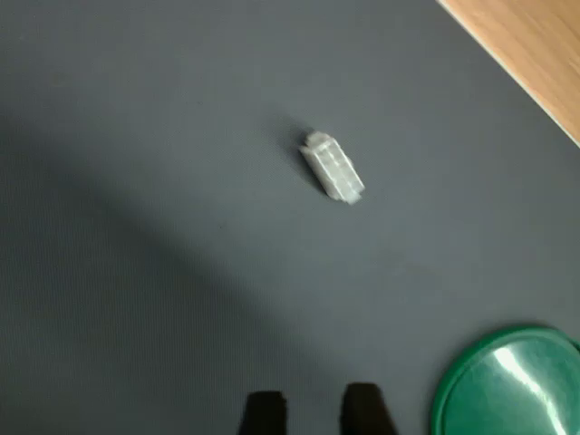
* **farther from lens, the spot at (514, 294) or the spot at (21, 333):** the spot at (514, 294)
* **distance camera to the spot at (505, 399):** 26.2 cm
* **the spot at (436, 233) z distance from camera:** 24.6 cm
